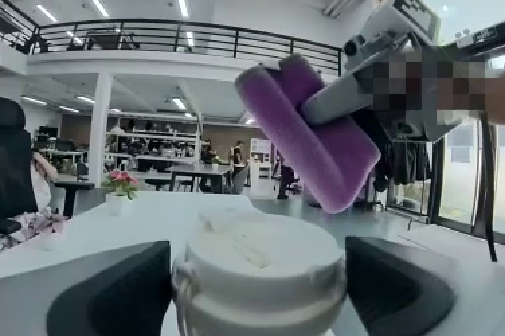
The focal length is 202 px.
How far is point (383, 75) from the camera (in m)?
0.152
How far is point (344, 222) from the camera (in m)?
3.016
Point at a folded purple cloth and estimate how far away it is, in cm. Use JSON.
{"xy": [309, 129], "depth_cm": 15.2}
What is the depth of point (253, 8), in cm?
447.2
